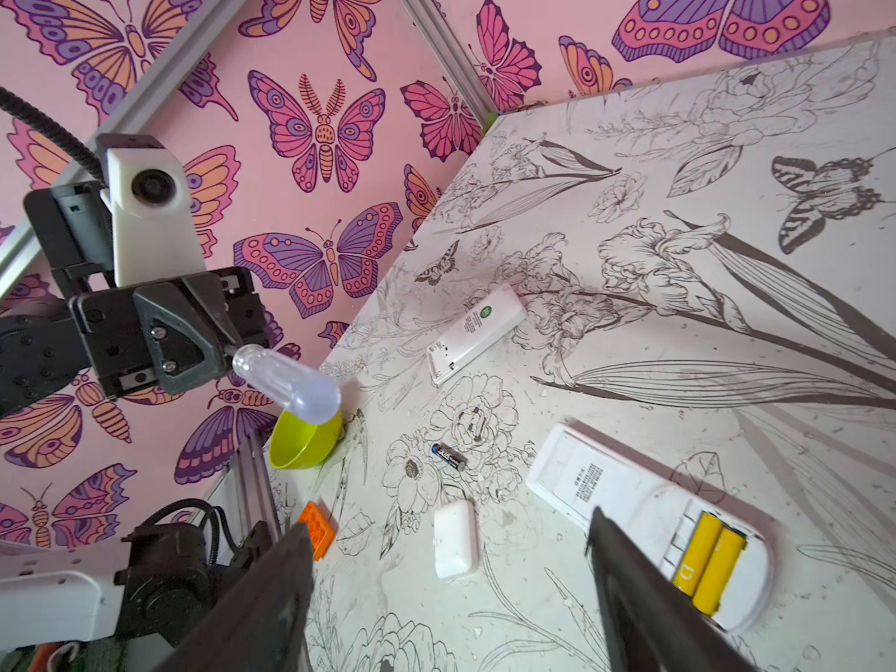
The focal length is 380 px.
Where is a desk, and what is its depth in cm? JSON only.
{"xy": [829, 583], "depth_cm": 18.8}
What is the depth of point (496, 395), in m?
0.381
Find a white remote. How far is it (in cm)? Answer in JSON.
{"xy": [619, 495], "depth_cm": 25.2}
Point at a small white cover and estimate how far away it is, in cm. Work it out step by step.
Location: (456, 539)
Endpoints: (432, 540), (478, 536)
Size in the image = √((478 - 432)² + (540 - 536)²) = 46 px
Actual size ≈ 4.1 cm
Distance = focal length · actual size / size in the image = 380 · 4.1 / 46 = 33.9 cm
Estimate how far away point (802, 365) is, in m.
0.238
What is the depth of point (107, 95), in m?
0.486
